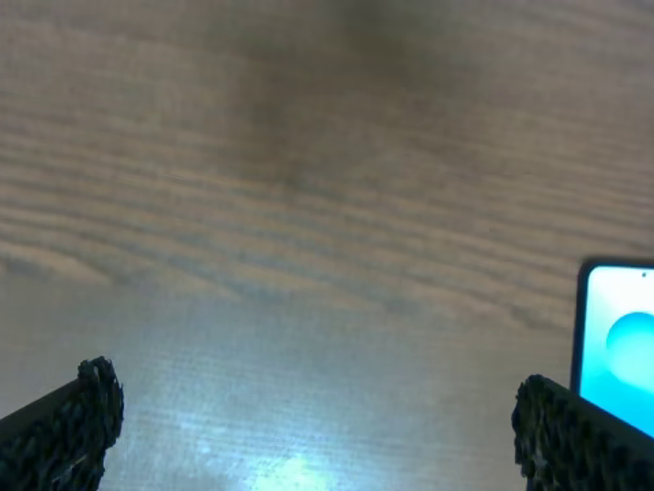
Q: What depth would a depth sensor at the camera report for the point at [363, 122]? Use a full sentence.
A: Along the camera's viewing axis, the point at [363, 122] is 26.7 centimetres out.
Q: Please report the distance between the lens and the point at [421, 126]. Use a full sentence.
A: As far as I can tell, the point at [421, 126] is 27.0 centimetres from the camera.
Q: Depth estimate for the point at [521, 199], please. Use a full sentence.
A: The point at [521, 199] sits 27.7 centimetres from the camera.
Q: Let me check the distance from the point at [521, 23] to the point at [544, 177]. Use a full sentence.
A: Taking depth into account, the point at [521, 23] and the point at [544, 177] are 9.7 centimetres apart.
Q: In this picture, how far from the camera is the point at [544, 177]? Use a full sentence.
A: From the lens, the point at [544, 177] is about 27.8 centimetres away.
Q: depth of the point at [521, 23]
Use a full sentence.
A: Looking through the camera, the point at [521, 23] is about 27.5 centimetres away.
